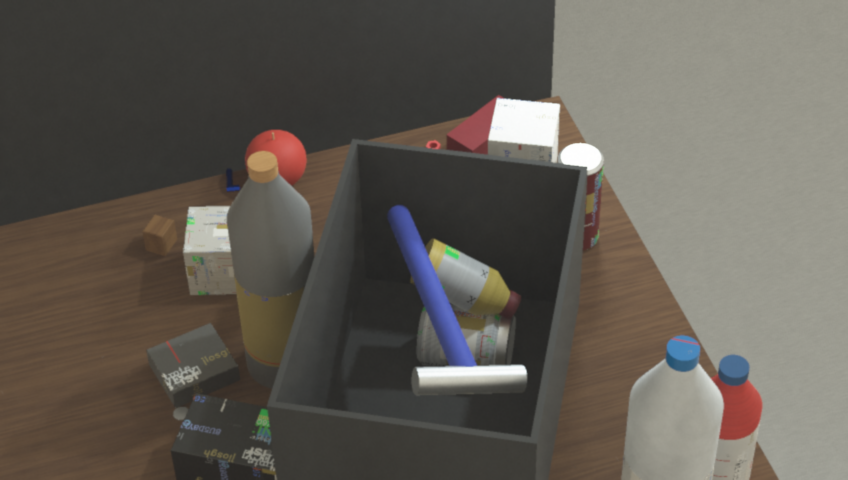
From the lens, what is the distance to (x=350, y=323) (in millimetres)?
2050

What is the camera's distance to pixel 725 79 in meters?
3.52

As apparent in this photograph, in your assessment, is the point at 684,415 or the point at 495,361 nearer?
the point at 684,415

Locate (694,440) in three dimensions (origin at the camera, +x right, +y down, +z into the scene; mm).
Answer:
(251, 186, 1655)

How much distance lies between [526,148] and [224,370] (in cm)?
41.7

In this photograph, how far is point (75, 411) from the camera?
1986mm

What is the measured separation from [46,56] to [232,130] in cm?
27.4

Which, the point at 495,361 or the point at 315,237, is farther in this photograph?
the point at 315,237

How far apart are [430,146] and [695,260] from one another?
104.0 cm

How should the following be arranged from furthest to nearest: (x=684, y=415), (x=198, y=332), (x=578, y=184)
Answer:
(x=198, y=332)
(x=578, y=184)
(x=684, y=415)

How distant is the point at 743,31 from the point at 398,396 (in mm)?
1866

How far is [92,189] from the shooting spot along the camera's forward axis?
226.6 centimetres

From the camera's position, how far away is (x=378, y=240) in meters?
2.06

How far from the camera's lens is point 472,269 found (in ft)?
6.36

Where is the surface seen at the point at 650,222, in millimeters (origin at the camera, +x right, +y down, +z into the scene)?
(412, -32, 3250)

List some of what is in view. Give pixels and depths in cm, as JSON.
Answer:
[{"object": "box", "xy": [193, 365], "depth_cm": 199.4}]

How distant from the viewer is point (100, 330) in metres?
2.07

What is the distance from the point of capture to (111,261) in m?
2.15
